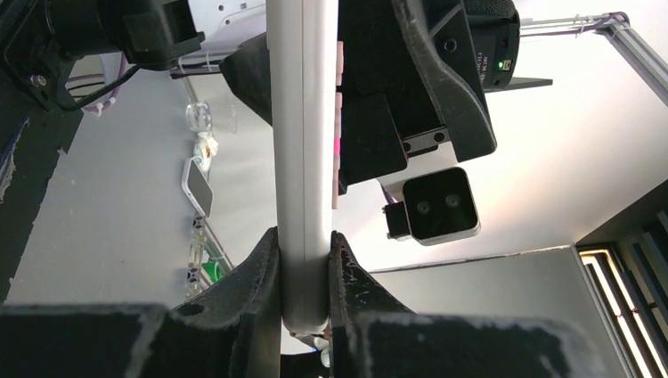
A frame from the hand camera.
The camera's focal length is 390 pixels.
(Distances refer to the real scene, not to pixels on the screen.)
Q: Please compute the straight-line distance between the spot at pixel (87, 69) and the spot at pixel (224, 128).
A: About 425 mm, straight-line.
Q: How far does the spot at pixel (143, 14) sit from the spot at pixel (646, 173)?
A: The distance is about 2232 mm.
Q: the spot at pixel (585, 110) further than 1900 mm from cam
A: no
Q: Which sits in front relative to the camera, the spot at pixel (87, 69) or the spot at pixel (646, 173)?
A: The closer one is the spot at pixel (87, 69).
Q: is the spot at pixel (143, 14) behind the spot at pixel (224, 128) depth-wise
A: no
